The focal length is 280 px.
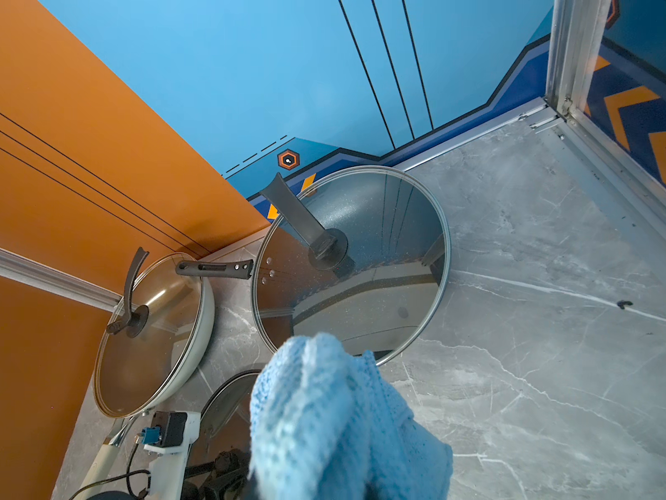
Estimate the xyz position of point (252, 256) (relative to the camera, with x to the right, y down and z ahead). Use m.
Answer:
(-0.190, 0.012, 0.634)

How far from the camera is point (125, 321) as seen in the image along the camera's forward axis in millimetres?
497

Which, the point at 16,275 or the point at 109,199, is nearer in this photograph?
the point at 109,199

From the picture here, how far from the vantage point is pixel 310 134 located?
509mm

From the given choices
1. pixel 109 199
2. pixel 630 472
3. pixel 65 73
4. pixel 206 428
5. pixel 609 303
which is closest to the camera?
pixel 630 472

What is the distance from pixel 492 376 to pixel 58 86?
2.312ft

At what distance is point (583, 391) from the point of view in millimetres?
312

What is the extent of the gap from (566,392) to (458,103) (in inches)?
16.57

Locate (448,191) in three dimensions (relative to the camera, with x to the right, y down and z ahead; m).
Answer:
(0.189, -0.091, 0.483)

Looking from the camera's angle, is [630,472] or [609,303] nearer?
[630,472]

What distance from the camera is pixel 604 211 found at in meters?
0.377

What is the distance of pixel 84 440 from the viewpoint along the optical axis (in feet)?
2.011

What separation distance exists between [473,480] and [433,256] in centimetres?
22.9

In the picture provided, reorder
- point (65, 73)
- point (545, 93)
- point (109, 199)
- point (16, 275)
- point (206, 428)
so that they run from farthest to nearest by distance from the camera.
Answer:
point (16, 275) → point (109, 199) → point (545, 93) → point (206, 428) → point (65, 73)

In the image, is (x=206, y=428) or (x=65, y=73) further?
(x=206, y=428)

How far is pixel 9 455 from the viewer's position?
1.839ft

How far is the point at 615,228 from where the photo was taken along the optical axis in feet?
1.192

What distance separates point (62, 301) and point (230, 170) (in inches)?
25.93

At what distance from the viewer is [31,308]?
0.666m

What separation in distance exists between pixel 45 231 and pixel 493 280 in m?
0.913

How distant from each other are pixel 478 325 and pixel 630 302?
0.473ft

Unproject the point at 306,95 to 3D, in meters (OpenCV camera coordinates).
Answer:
(-0.045, -0.237, 0.453)

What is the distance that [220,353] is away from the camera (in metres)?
0.547
